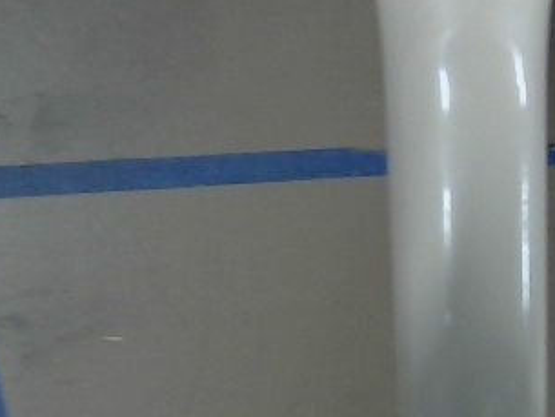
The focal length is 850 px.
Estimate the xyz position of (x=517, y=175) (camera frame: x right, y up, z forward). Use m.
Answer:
(0.034, 0.005, 0.118)

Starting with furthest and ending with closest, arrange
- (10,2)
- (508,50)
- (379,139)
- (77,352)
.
(77,352), (379,139), (10,2), (508,50)

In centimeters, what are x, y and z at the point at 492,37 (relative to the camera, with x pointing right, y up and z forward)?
(3.0, 2.4, 11.4)

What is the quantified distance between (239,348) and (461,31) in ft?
0.611

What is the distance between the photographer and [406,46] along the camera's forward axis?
118mm

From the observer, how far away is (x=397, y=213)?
12.8cm

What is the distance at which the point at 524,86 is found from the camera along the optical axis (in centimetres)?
11.6

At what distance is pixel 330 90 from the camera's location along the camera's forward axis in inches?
9.46

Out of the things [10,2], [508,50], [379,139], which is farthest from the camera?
[379,139]

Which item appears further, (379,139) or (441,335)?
(379,139)

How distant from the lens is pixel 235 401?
0.292 metres

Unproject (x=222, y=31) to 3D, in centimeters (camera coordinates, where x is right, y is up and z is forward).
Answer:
(-1.5, 4.8, 23.1)

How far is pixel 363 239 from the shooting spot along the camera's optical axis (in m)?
0.265

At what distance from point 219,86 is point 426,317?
0.128 m

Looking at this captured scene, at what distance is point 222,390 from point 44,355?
0.057 metres

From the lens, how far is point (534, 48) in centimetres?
11.5

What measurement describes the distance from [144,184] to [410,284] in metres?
0.138

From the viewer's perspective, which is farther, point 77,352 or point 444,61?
point 77,352

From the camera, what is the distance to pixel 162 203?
25.5cm

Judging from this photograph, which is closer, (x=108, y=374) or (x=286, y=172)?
(x=286, y=172)

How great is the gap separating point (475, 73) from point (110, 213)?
0.529ft

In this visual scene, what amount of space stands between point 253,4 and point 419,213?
0.396 ft

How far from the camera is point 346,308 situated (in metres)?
0.277
